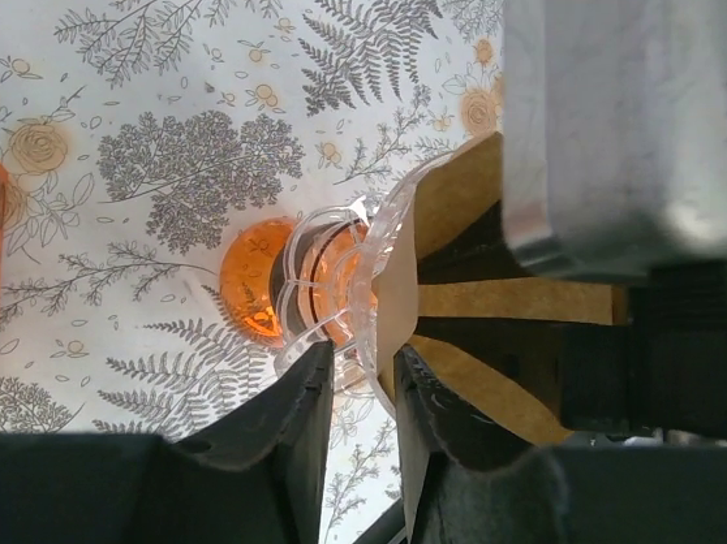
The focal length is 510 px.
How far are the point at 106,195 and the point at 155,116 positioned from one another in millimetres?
58

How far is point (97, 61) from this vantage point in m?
0.301

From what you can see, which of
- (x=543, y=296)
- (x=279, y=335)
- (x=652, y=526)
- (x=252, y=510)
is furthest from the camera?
(x=279, y=335)

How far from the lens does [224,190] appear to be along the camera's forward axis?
33.9 centimetres

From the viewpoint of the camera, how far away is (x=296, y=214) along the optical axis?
36.4 cm

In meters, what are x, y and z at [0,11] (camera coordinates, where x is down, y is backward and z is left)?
(-0.141, -0.279, 0.196)

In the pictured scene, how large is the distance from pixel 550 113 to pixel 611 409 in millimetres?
68

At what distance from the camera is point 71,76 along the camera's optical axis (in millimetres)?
295

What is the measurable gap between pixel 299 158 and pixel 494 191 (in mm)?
228

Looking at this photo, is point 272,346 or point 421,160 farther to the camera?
point 421,160

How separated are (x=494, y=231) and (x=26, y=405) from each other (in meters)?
0.279

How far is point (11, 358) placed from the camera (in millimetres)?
281

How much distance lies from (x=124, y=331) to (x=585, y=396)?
0.929 ft

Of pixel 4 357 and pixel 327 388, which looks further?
pixel 4 357

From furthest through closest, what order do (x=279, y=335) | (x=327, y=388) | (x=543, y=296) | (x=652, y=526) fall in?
(x=279, y=335)
(x=543, y=296)
(x=327, y=388)
(x=652, y=526)

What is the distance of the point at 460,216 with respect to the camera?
0.585ft

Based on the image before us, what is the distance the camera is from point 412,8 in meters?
0.412

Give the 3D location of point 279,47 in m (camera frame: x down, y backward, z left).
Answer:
(-0.156, -0.357, 0.058)

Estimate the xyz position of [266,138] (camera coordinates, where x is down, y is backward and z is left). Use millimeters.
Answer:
(-92, -353, 67)

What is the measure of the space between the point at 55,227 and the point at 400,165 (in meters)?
0.244

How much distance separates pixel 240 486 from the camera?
0.158ft

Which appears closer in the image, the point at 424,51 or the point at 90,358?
the point at 90,358

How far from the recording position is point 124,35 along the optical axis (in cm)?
30.9
